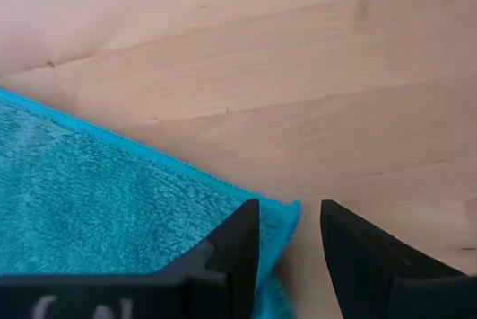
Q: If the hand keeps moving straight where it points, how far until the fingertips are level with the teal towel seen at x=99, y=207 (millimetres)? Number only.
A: 31
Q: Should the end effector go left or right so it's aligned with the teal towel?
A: left
